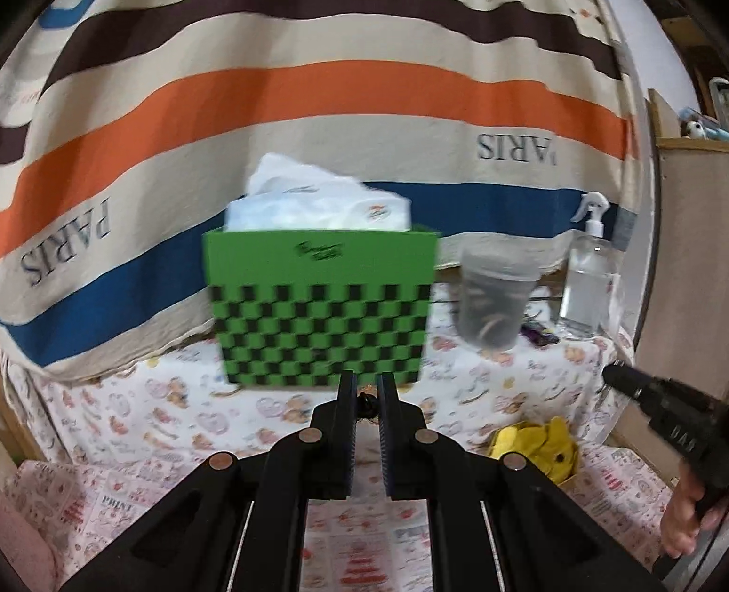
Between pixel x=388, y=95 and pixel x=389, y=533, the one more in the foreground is pixel x=389, y=533.
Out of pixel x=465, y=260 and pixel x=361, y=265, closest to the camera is pixel x=361, y=265.
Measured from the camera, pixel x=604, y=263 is 0.315 m away.
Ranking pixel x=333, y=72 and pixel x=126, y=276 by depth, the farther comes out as pixel x=333, y=72.
